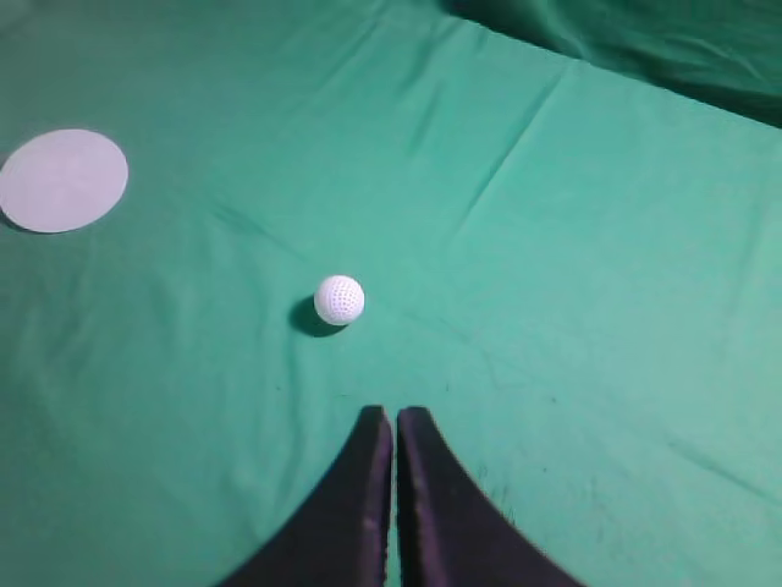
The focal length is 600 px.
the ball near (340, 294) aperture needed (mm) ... 39
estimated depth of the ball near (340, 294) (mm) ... 468
